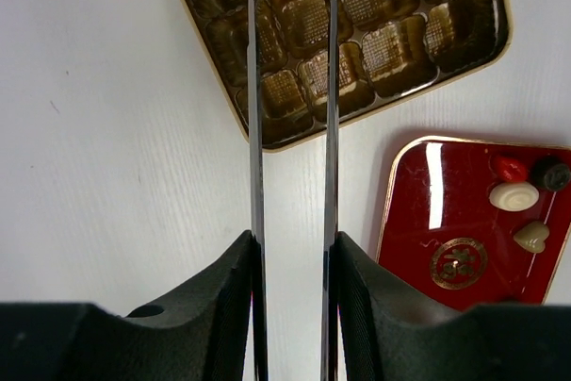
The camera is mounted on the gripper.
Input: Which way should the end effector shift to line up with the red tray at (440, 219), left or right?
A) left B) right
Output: B
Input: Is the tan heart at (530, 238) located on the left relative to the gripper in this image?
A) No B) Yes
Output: A
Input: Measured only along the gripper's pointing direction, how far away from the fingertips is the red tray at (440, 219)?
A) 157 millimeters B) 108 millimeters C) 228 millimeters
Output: B
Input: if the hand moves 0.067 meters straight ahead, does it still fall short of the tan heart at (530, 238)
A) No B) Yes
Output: B
